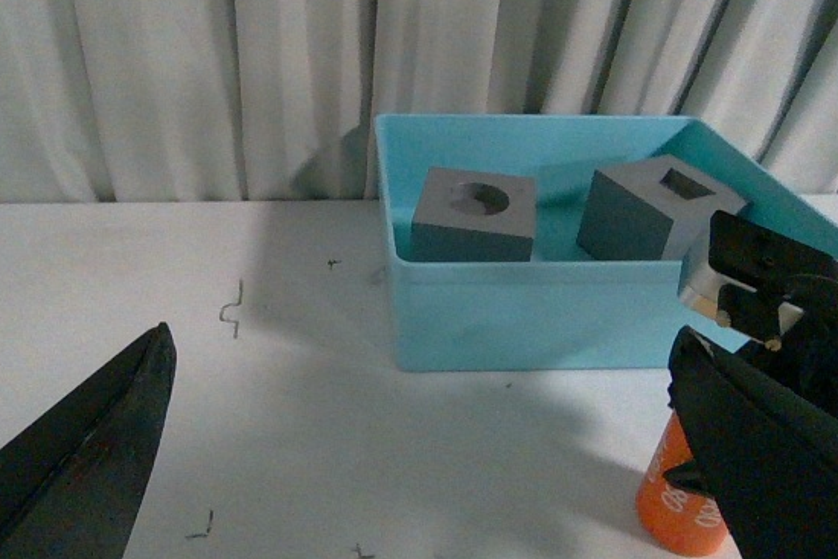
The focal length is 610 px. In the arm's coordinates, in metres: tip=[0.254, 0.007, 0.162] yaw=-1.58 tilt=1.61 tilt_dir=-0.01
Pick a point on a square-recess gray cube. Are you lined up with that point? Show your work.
Square-recess gray cube: pixel (655, 214)
Going straight down, the gripper lands: below the image
Offset right in the image: about 0.234 m
Offset up in the image: about 0.337 m
Image right, in the arm's axes = (cos(yaw), sin(yaw)) = (cos(-1.58), sin(-1.58)) = (-0.009, -1.000)
Image up, in the arm's axes = (-sin(yaw), cos(yaw)) = (1.000, -0.009)
Move = offset right * image right + offset up * image up = 0.234 * (-0.009, -1.000) + 0.337 * (1.000, -0.009) = (0.335, -0.237) m
New position = tip + move = (0.254, 0.007) + (0.335, -0.237) = (0.589, -0.230) m
Distance to move = sqrt(0.335^2 + (-0.237)^2) = 0.410 m
Lined up (within 0.02 m)? 0.410 >= 0.02, so no
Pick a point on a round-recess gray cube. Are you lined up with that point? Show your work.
Round-recess gray cube: pixel (477, 217)
Going straight down, the gripper lands: below the image
Offset right in the image: about 0.086 m
Offset up in the image: about 0.306 m
Image right, in the arm's axes = (cos(yaw), sin(yaw)) = (cos(-1.58), sin(-1.58)) = (-0.009, -1.000)
Image up, in the arm's axes = (-sin(yaw), cos(yaw)) = (1.000, -0.009)
Move = offset right * image right + offset up * image up = 0.086 * (-0.009, -1.000) + 0.306 * (1.000, -0.009) = (0.305, -0.089) m
New position = tip + move = (0.254, 0.007) + (0.305, -0.089) = (0.559, -0.082) m
Distance to move = sqrt(0.305^2 + (-0.089)^2) = 0.318 m
Lined up (within 0.02 m)? 0.318 >= 0.02, so no
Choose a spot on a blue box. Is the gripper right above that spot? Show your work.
Blue box: pixel (540, 314)
Going straight down, the gripper lands: below the image
Offset right in the image: about 0.122 m
Offset up in the image: about 0.242 m
Image right, in the arm's axes = (cos(yaw), sin(yaw)) = (cos(-1.58), sin(-1.58)) = (-0.009, -1.000)
Image up, in the arm's axes = (-sin(yaw), cos(yaw)) = (1.000, -0.009)
Move = offset right * image right + offset up * image up = 0.122 * (-0.009, -1.000) + 0.242 * (1.000, -0.009) = (0.241, -0.124) m
New position = tip + move = (0.254, 0.007) + (0.241, -0.124) = (0.495, -0.117) m
Distance to move = sqrt(0.241^2 + (-0.124)^2) = 0.271 m
Lined up (within 0.02 m)? 0.271 >= 0.02, so no
